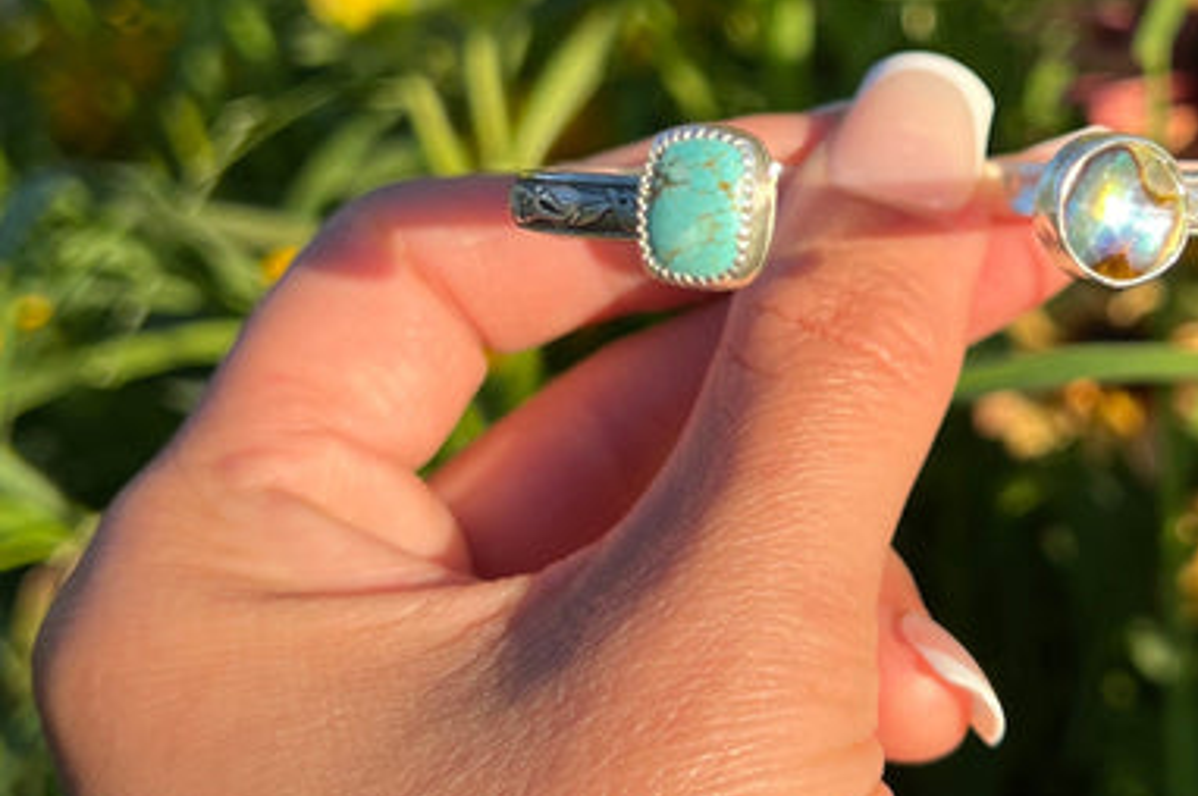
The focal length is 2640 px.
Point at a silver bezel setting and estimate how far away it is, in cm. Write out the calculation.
Pixel: (747, 208)
Edges: (707, 286), (726, 126)
Size in pixels = sqrt((726 - 707)**2 + (286 - 126)**2) = 161 px
Actual size ~ 1.3 cm
Depth = focal length * actual size / size in pixels = 2640 * 1.3 / 161 = 21.3 cm
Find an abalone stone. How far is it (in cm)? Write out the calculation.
Pixel: (1124, 211)
Edges: (1111, 286), (1133, 139)
Size in pixels = sqrt((1133 - 1111)**2 + (286 - 139)**2) = 149 px
Actual size ~ 1.2 cm
Depth = focal length * actual size / size in pixels = 2640 * 1.2 / 149 = 21.3 cm
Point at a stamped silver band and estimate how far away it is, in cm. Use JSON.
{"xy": [1058, 195], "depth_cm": 20.5}
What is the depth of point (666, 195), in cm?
21.2
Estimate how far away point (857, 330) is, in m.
0.202
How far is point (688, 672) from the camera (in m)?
0.184
